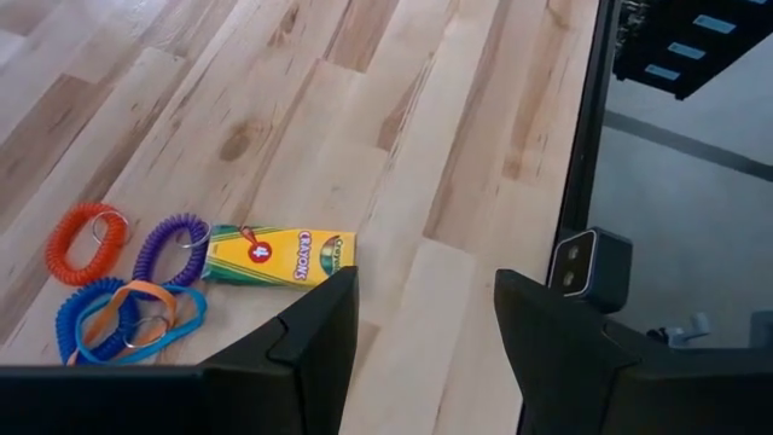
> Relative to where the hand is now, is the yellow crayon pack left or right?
left
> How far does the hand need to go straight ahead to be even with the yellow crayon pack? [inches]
5.4 inches
